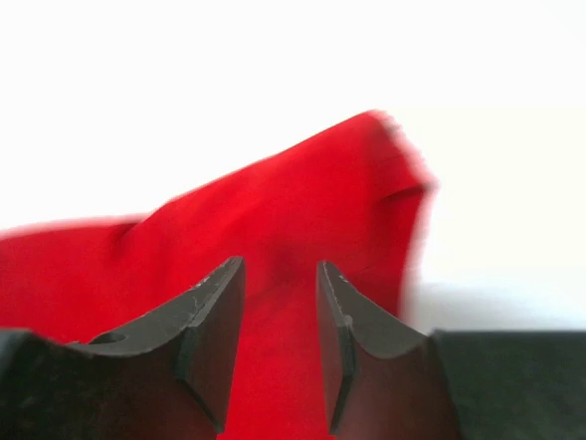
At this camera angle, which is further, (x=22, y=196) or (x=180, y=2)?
(x=22, y=196)

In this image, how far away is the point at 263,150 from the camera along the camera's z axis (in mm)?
219

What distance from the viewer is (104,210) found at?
0.268 meters

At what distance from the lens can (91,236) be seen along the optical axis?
0.255 m

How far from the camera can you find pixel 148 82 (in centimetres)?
24.8

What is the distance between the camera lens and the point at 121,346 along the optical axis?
0.224 feet

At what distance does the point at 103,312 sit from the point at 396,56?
225 millimetres

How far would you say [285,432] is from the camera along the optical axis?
0.650ft

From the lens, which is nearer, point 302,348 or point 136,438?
point 136,438

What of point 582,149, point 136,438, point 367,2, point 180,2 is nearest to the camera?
point 136,438

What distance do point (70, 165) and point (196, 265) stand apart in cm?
14.1

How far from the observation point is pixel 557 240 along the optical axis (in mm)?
166

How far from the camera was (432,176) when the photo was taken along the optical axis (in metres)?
0.185

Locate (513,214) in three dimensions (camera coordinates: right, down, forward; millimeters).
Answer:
(98, -2, 172)

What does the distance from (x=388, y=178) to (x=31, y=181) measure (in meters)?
0.271

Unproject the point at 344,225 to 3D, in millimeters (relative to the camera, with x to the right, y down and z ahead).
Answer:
(25, 3, 190)

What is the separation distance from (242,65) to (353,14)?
0.218ft

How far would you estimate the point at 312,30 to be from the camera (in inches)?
8.06

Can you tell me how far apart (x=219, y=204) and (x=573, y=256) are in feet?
0.557

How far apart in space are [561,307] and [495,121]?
3.39 inches

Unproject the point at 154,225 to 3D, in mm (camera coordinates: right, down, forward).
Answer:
(-82, 3, 230)

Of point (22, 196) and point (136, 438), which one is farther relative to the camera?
point (22, 196)

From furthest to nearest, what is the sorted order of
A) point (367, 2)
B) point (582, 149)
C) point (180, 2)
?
point (180, 2) → point (367, 2) → point (582, 149)
